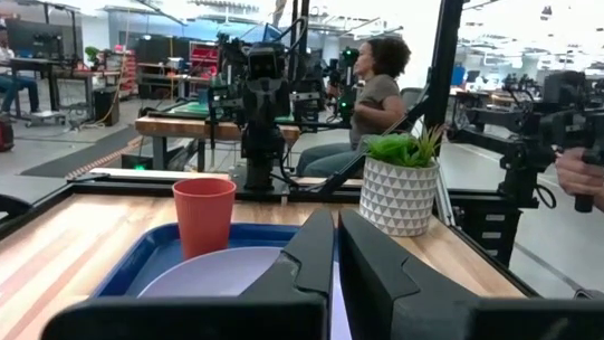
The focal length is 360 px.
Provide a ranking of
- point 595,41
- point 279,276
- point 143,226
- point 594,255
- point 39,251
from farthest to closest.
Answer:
1. point 595,41
2. point 594,255
3. point 143,226
4. point 39,251
5. point 279,276

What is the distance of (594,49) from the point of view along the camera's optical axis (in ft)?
14.374

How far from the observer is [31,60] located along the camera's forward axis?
182.38 inches

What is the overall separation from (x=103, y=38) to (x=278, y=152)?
208.02 inches

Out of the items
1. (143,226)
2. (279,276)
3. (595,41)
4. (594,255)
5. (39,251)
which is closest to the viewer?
(279,276)

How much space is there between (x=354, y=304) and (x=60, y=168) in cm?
406.2

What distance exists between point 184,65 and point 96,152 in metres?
1.678

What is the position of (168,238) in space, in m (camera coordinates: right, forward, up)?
(-0.200, 0.547, -0.103)

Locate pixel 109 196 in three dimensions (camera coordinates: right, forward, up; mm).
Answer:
(-371, 705, -50)

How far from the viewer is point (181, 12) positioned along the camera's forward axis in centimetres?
478.4

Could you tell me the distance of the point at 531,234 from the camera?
2.852m

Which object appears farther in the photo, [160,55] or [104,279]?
[160,55]

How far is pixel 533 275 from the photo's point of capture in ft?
7.386

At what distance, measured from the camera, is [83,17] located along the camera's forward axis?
484.3 centimetres

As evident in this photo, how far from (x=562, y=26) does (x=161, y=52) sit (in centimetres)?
518.8

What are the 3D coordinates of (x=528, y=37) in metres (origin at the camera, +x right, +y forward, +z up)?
(2.850, 4.407, 1.663)

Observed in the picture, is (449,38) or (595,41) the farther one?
(595,41)

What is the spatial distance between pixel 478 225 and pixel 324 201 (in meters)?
0.348

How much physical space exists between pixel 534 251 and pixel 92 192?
2859 mm

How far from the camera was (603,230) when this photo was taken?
302.7 cm

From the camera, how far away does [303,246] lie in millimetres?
78

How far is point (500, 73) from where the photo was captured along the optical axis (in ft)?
14.929
